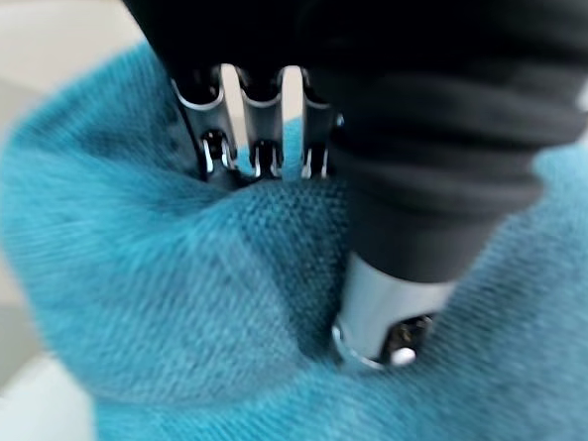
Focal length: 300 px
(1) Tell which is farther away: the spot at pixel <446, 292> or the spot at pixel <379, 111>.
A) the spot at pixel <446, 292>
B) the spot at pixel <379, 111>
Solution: A
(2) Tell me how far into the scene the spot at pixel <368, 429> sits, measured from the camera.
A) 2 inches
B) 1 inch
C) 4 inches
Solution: C
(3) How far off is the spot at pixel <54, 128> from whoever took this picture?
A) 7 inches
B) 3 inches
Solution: B
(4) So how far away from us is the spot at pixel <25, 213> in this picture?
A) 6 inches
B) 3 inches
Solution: B
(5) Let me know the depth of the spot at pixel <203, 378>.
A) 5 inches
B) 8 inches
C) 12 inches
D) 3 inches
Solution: D
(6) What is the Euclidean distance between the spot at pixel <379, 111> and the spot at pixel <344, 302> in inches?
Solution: 2 inches.
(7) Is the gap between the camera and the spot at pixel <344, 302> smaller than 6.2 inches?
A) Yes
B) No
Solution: A
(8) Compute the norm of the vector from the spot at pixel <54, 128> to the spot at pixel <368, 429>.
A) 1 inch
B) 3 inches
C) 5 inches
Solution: C
